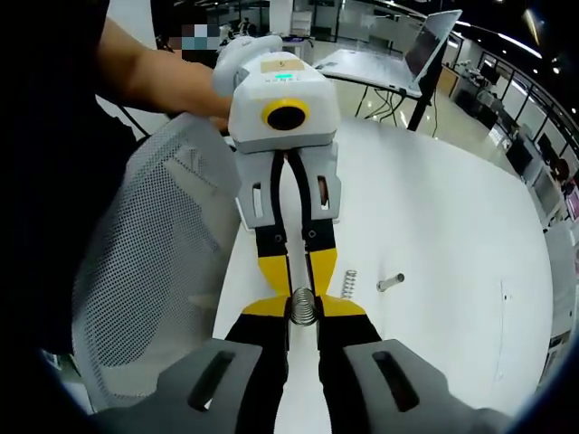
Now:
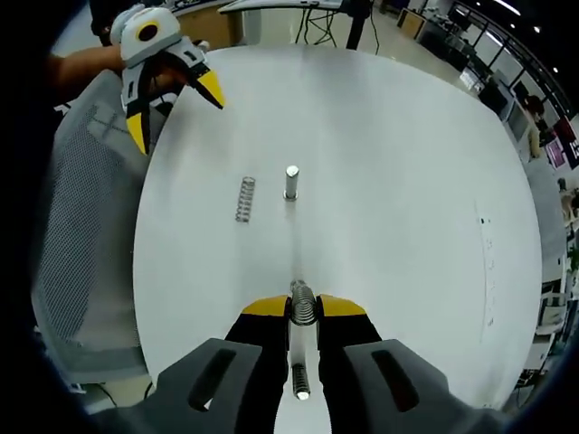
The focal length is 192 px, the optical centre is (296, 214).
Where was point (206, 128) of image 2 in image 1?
hidden
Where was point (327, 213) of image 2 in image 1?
[404, 304]
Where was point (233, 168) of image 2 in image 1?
hidden
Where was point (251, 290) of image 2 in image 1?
hidden
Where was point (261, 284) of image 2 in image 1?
hidden
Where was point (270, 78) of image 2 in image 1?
[356, 162]
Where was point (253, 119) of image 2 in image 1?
[348, 210]
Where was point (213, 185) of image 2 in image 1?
hidden
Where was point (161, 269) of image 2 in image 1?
hidden
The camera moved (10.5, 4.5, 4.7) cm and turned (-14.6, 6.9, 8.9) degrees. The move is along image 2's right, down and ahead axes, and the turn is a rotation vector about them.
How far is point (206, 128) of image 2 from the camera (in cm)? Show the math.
Same point in image 1: hidden, so can't triangulate
Depth by eye ≈ 25.0 cm
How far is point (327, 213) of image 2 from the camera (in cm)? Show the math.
Same point in image 1: (404, 304)
Lens distortion: too large to triangulate
Depth by eye ≈ 22.1 cm
